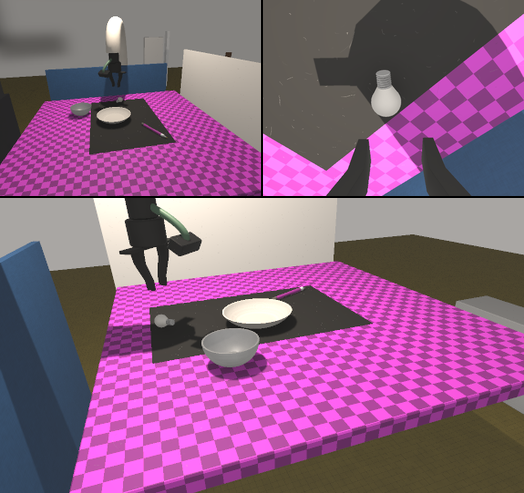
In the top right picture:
What distance is the spot at (341, 117) from the camera at?
Answer: Around 223 mm
Depth estimate for the bulb at (385, 95), please.
Answer: Around 178 mm
Estimate the distance from the camera to the spot at (340, 20).
Answer: Around 169 mm
Find the depth of the spot at (446, 81).
Answer: Around 198 mm
